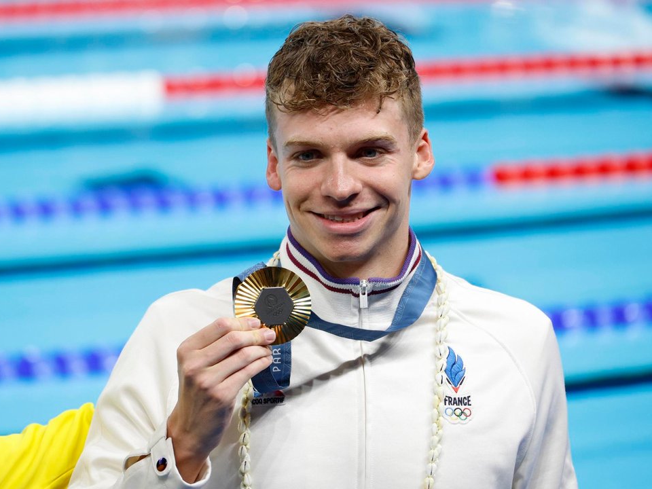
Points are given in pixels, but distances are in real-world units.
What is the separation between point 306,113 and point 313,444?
0.54 m

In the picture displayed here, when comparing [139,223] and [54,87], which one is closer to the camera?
[139,223]

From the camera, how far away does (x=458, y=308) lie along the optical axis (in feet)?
10.6

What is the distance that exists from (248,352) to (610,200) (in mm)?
7096

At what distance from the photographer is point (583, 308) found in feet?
25.4

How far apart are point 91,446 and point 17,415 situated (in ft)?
13.1

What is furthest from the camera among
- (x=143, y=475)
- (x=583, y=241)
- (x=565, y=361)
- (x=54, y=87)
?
(x=54, y=87)

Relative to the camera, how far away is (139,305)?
7935mm

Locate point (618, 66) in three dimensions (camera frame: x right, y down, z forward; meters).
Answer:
(2.03, -1.24, 12.03)

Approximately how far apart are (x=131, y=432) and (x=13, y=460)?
540 millimetres

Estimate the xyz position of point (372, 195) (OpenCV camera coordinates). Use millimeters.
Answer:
(77, -81, 2863)

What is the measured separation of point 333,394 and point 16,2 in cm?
1149

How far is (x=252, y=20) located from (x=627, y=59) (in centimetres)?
316

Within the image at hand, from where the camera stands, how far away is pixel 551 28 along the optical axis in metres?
13.3

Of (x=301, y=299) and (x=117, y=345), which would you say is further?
(x=117, y=345)

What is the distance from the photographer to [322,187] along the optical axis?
280 centimetres

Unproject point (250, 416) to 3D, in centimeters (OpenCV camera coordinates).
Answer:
(-13, 29, 292)

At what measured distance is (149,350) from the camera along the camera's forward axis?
3.00 m

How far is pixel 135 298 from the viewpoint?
8.02m

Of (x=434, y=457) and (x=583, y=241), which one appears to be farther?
(x=583, y=241)

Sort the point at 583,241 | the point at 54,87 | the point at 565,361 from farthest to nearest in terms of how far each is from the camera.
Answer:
the point at 54,87, the point at 583,241, the point at 565,361

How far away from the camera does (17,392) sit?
7.02 m

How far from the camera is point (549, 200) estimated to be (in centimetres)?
944
